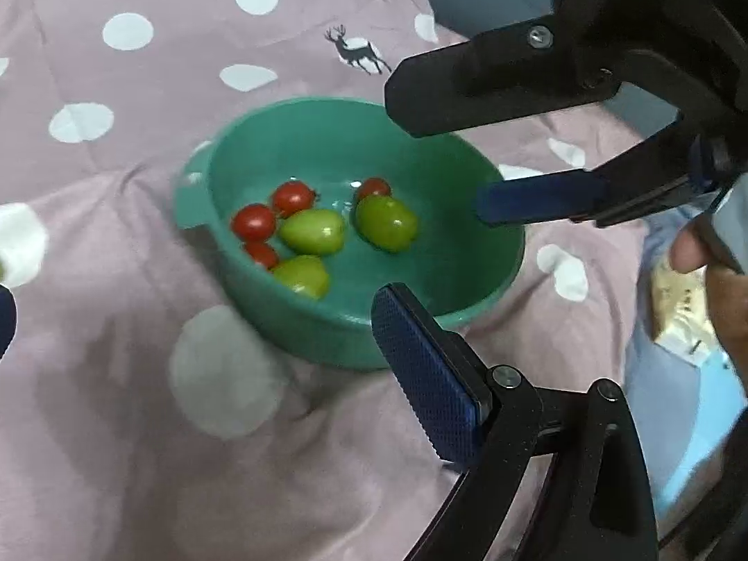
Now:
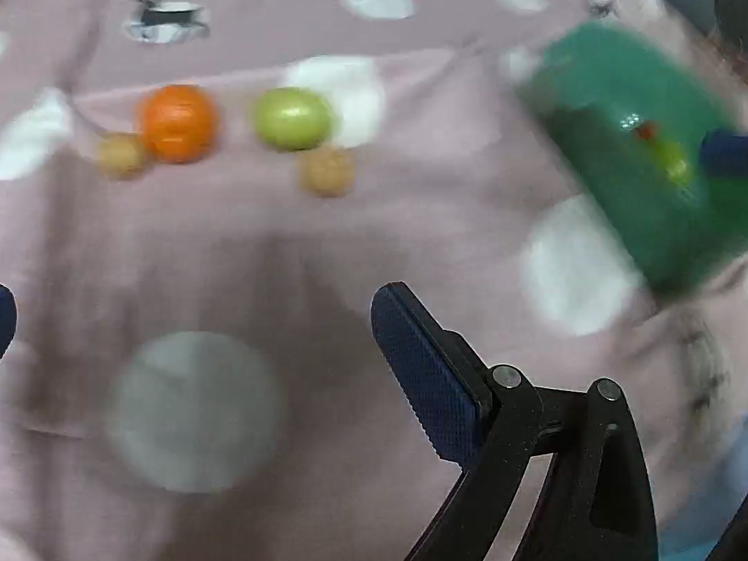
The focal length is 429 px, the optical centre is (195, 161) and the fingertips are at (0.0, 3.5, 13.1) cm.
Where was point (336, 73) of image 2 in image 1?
[0, 224]
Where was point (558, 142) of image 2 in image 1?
[201, 253]
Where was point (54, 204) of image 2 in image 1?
out of view
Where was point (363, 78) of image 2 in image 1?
[28, 222]
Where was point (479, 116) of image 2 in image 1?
[125, 240]
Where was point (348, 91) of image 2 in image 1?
[15, 236]
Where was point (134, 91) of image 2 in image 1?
out of view
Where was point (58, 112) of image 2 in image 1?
out of view
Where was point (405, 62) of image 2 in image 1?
[64, 198]
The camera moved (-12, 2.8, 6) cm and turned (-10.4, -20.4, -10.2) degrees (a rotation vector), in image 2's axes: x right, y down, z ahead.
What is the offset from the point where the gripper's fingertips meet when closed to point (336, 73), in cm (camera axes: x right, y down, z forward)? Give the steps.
Same point in image 1: (0, 224)
Lens distortion: too large to triangulate
Depth ≈ 24.8 cm
Right of the camera ≈ 8.6 cm
Down from the camera ≈ -5.3 cm
From the fingertips = (right, down, depth) − fingertips = (8.6, -5.3, 24.8) − (0.0, 3.5, 13.1) = (8.6, -8.8, 11.7) cm
Is that point where the fingertips would close? no
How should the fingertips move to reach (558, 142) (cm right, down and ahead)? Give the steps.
Same point in image 1: (201, 253)
Lens distortion: too large to triangulate
Depth ≈ 18.0 cm
Right of the camera ≈ 20.8 cm
Down from the camera ≈ -1.1 cm
From the fingertips = (right, down, depth) − fingertips = (20.8, -1.1, 18.0) − (0.0, 3.5, 13.1) = (20.8, -4.6, 4.9) cm
Is that point where the fingertips would close? no
